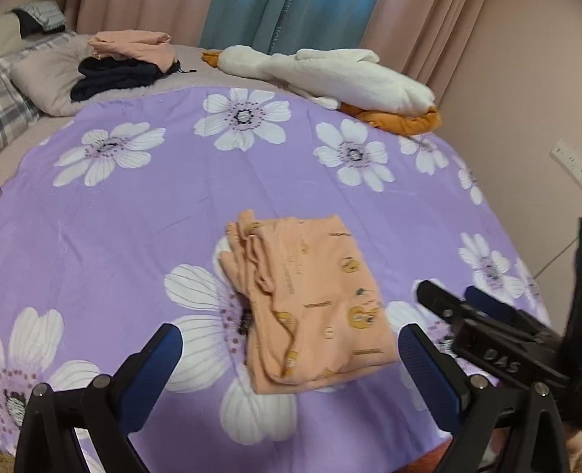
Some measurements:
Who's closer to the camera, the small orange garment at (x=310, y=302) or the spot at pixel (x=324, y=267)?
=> Closer: the small orange garment at (x=310, y=302)
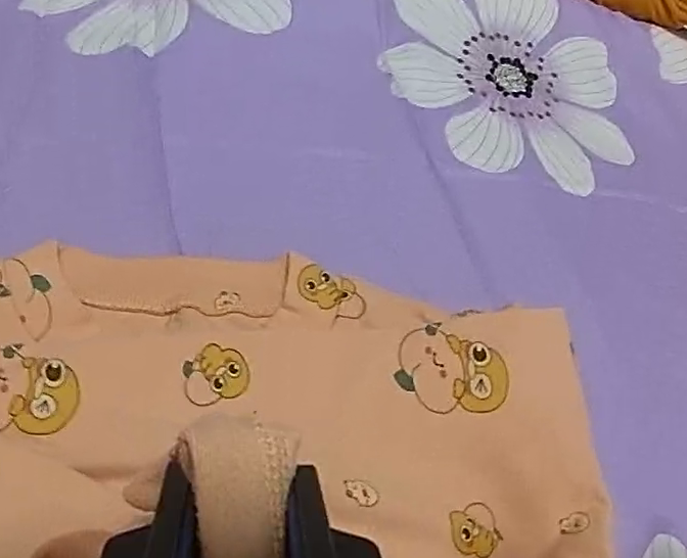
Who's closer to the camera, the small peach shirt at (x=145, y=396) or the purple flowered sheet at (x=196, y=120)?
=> Closer: the small peach shirt
